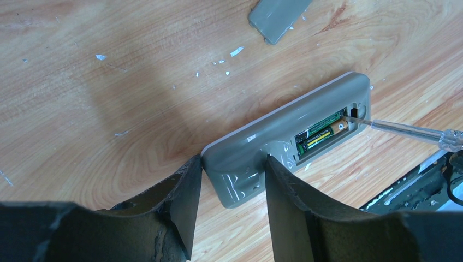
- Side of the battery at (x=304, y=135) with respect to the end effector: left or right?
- Right
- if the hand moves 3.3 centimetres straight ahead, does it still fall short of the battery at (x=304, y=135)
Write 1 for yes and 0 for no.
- 0
